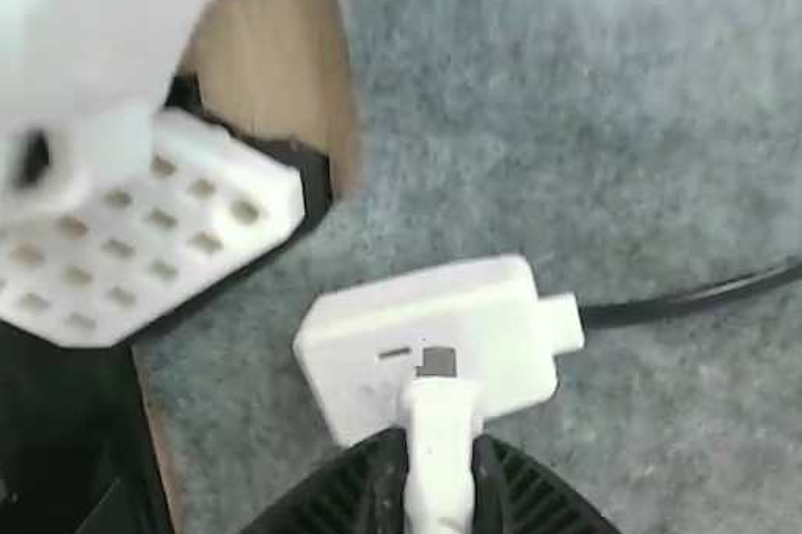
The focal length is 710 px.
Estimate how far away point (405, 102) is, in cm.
13.6
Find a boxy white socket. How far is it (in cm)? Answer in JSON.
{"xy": [446, 343], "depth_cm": 13.7}
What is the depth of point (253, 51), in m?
0.137
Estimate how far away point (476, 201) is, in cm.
14.5
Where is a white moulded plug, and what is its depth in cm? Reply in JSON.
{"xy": [440, 412], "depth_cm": 12.6}
